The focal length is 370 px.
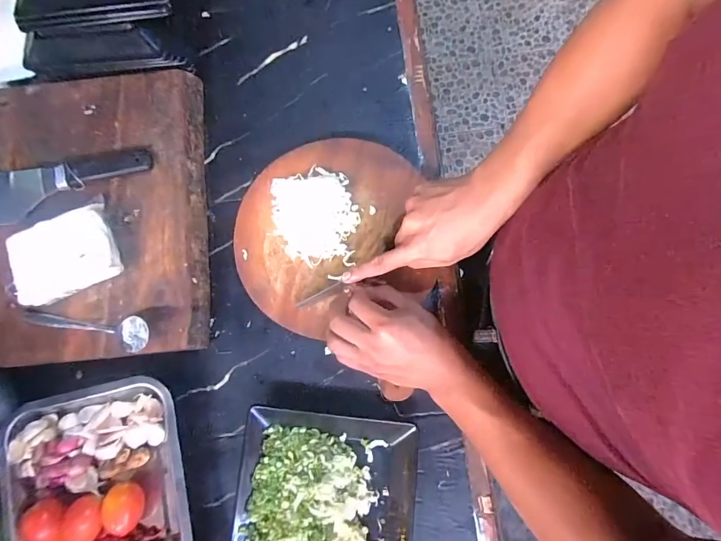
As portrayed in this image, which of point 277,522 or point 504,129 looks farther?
point 504,129

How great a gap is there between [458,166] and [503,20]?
60.0cm

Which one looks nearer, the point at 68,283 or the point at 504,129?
the point at 68,283

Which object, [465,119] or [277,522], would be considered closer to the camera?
[277,522]

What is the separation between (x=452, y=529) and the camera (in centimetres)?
42.1

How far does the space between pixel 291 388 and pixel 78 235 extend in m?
0.318

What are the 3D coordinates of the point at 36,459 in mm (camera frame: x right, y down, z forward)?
(-372, 217, 428)

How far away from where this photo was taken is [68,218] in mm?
451

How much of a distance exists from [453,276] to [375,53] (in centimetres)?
33.1

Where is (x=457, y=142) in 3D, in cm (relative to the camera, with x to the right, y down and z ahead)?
(35.4, -46.7, 136.0)

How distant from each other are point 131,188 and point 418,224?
36.7 centimetres

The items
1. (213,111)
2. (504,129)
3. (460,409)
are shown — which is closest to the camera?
(460,409)

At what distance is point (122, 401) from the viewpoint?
0.451 meters

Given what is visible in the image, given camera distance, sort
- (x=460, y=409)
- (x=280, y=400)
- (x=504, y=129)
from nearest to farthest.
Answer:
(x=460, y=409)
(x=280, y=400)
(x=504, y=129)

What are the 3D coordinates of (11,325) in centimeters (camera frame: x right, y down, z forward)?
(-42.0, 6.7, 44.9)

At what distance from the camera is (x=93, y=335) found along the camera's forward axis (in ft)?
1.474

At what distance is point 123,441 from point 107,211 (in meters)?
0.281

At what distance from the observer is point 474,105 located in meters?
1.369

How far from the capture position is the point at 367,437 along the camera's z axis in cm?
43.4

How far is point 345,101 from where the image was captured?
1.707 feet

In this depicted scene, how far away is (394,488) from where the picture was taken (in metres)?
0.428

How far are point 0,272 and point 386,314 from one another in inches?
18.78

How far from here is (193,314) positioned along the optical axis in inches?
17.86
